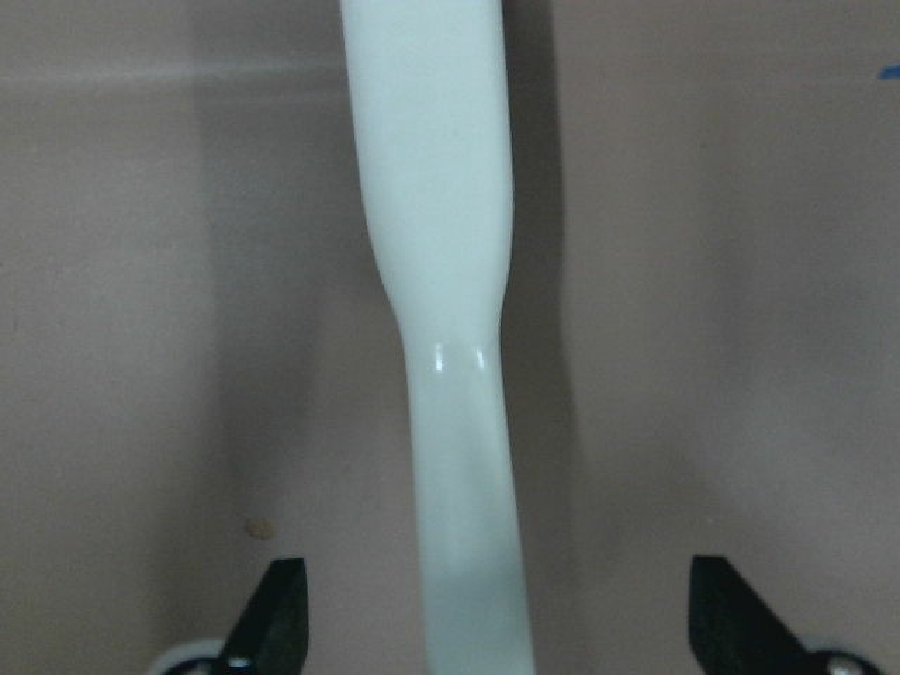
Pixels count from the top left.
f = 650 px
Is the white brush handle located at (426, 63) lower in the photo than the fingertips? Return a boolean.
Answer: false
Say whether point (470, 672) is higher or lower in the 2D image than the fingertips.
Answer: lower
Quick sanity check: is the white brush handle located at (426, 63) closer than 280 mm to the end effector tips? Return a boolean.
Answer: true
